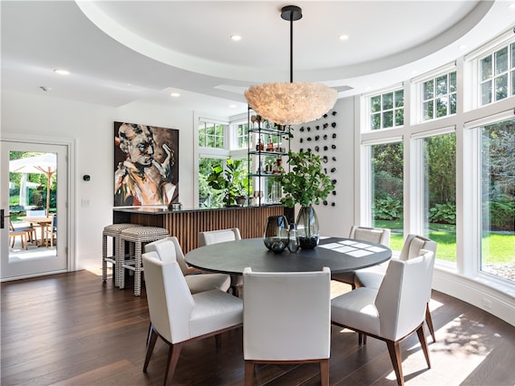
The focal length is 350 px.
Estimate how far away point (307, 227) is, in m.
2.965
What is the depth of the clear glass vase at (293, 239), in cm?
290.4
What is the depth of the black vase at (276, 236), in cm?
285.2
